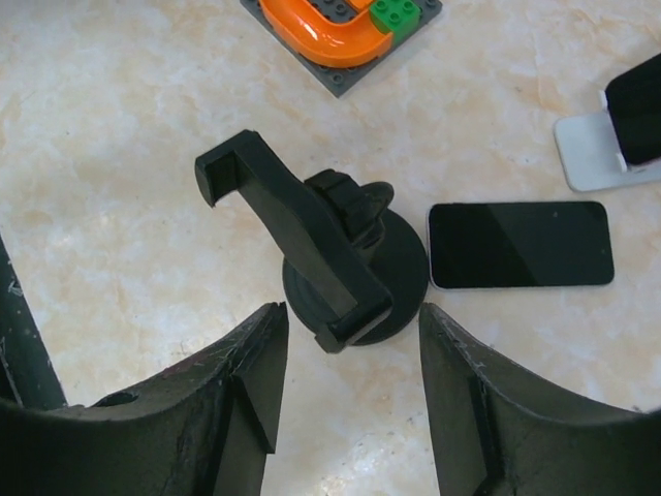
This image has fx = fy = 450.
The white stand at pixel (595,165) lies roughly 31.1 cm from the fingertips.
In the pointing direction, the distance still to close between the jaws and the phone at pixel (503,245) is 15.3 cm.
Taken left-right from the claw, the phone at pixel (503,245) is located 11.6 cm right.
